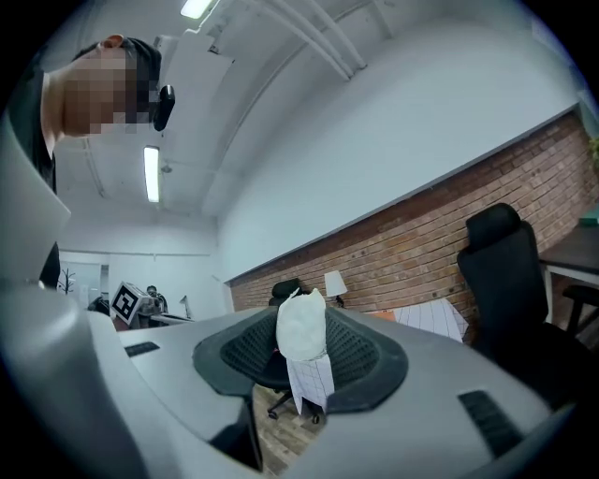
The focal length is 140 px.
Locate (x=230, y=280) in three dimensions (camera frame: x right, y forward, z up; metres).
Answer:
(-1.459, 2.697, -0.865)

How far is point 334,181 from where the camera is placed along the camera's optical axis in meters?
1.059

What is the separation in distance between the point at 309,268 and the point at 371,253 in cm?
62.9

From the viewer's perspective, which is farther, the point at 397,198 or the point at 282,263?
the point at 282,263

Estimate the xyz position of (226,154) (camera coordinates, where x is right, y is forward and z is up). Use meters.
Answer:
(-1.180, 1.910, 1.342)

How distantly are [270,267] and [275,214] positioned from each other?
73.4 cm

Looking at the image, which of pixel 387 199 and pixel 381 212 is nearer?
pixel 387 199

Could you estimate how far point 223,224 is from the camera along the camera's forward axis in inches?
118.90

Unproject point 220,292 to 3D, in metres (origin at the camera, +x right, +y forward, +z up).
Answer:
(-1.876, 2.916, -1.254)

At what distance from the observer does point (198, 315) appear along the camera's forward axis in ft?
7.916

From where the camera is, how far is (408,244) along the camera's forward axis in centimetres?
79.9

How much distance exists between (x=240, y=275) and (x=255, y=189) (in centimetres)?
148.7

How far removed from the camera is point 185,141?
1.523 meters

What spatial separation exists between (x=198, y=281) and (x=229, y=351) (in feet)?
11.810

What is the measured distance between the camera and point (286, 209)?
1.448m

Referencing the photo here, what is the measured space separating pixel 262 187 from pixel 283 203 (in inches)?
22.33

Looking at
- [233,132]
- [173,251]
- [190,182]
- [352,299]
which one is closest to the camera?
[352,299]

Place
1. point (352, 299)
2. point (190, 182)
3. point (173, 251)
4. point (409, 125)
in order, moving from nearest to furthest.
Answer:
point (409, 125) < point (352, 299) < point (190, 182) < point (173, 251)

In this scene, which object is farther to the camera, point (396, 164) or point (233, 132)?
point (233, 132)

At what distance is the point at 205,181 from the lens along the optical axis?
7.844 ft

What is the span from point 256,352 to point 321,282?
1.270m

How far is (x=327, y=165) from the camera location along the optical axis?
1110mm

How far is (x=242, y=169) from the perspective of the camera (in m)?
2.299
